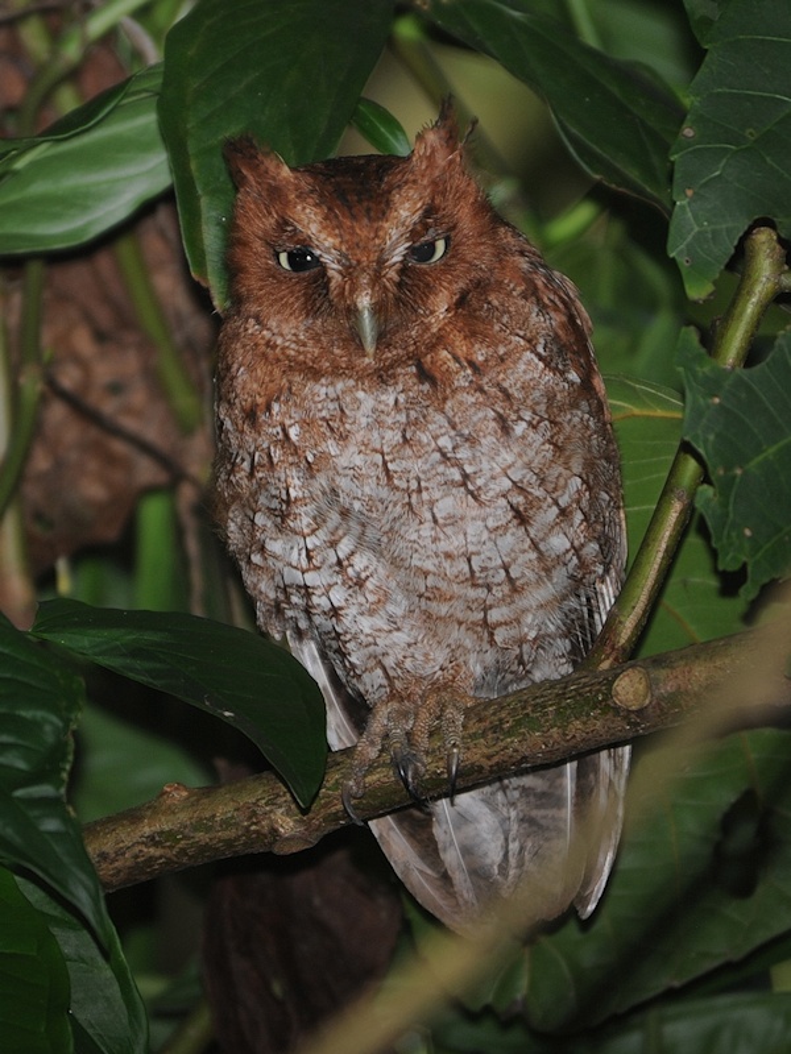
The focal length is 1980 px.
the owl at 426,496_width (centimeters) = 11.5
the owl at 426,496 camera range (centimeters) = 56.4
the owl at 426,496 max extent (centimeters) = 22.7
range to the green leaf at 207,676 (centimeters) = 45.2
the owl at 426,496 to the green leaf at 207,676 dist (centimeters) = 13.1
